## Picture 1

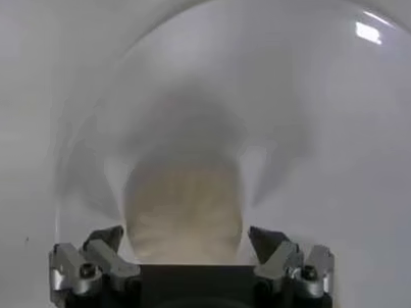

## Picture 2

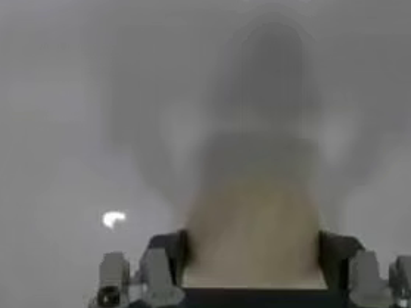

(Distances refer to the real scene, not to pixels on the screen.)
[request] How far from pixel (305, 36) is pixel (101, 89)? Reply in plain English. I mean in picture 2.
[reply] roughly 10.9 centimeters
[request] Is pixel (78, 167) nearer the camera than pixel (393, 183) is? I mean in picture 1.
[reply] yes
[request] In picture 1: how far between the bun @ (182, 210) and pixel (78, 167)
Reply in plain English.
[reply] Just about 8.6 centimeters.
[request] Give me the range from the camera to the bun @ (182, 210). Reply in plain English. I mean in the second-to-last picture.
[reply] Roughly 26.0 centimeters.
